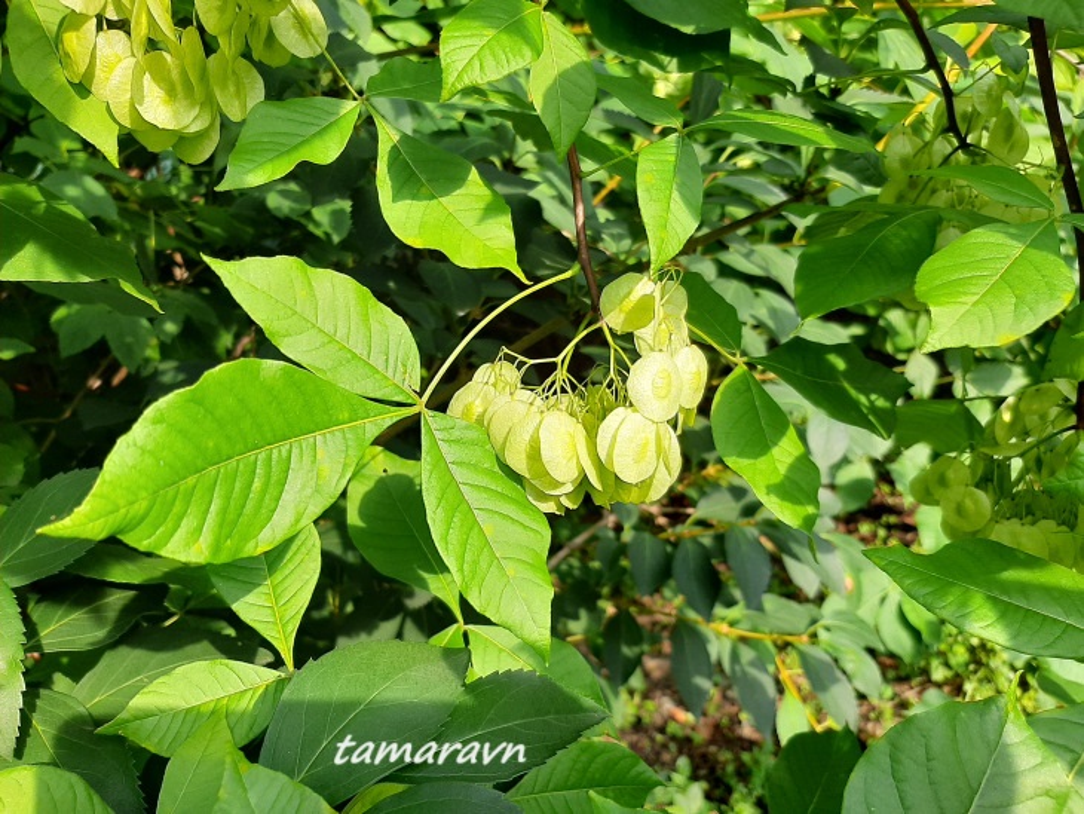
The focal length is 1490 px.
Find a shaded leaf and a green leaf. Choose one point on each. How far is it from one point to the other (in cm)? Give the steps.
Shaded leaf: pixel (484, 528), depth ≈ 41.7 cm
Green leaf: pixel (229, 464), depth ≈ 38.8 cm
Gap across the image ≈ 6.8 cm
Depth gap = 41.7 − 38.8 = 2.9 cm
Total distance = √(gap across the image² + depth gap²) = √(6.8² + 2.9²) = 7.4 cm
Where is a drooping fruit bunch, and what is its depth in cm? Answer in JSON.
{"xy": [600, 413], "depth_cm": 47.3}
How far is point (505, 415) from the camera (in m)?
0.457
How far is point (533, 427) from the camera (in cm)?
45.3
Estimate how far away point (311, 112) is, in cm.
47.4
